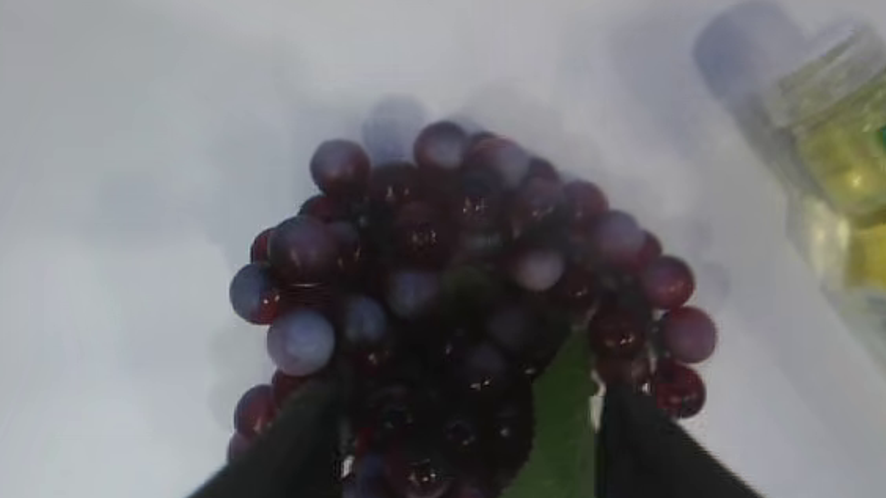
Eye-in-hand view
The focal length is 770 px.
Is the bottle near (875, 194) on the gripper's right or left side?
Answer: right
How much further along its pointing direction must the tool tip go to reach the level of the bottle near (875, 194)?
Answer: approximately 137 millimeters
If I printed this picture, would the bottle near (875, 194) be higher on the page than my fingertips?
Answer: yes
